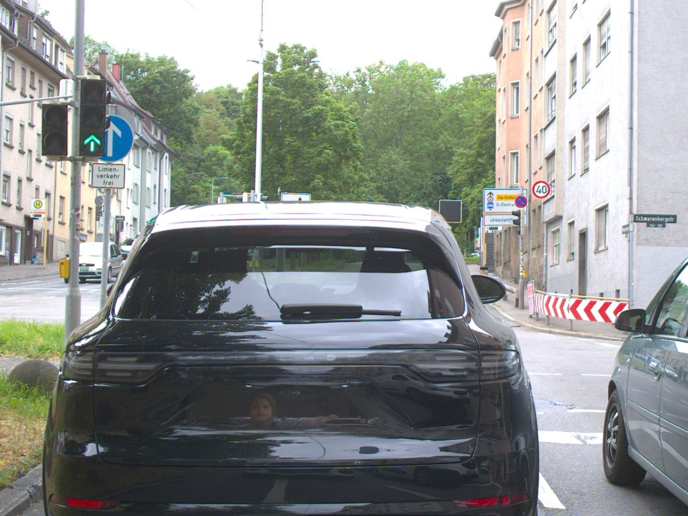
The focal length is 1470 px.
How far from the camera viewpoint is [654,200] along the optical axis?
36.0m

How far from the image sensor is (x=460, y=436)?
17.1 ft

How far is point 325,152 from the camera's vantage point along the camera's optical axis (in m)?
61.2

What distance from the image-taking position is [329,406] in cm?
516

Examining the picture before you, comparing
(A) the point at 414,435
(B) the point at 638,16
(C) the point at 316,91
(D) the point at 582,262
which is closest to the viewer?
(A) the point at 414,435

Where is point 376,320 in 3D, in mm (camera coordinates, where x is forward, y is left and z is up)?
(5254, -114, -220)

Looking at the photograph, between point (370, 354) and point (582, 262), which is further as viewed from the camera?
point (582, 262)

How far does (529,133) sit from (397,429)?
60.0 metres

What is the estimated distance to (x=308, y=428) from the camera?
5225 mm

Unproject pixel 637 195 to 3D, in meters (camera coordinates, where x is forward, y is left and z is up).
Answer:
(37.80, -7.55, 1.59)

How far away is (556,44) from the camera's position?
57001 millimetres

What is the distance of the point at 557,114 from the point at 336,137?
13.2 metres

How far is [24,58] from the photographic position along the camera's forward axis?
246 feet

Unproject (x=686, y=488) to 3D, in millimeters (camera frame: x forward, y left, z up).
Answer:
(7387, -1723, -1151)

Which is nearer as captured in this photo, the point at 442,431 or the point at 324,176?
the point at 442,431

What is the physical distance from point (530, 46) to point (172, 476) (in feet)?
201

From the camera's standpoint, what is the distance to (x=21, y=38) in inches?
2839

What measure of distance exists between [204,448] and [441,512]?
0.88m

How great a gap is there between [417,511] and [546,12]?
56682mm

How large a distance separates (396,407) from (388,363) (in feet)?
0.62

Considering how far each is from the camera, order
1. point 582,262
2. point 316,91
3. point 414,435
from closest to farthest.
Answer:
point 414,435 → point 582,262 → point 316,91

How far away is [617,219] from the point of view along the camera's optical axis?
136ft

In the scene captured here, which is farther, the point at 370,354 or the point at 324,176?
the point at 324,176
